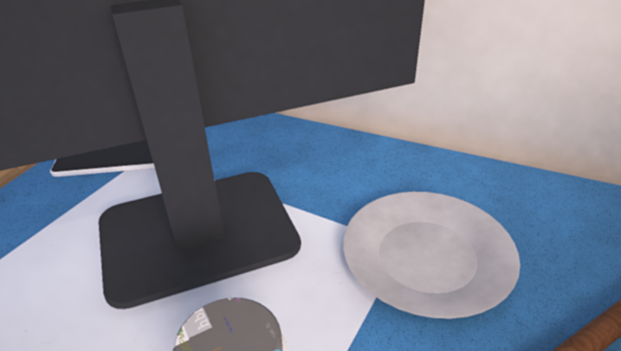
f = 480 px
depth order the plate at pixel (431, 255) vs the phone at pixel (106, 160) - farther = phone
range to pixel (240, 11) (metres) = 0.447
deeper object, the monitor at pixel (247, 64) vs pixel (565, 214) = pixel (565, 214)
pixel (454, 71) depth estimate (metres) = 0.685
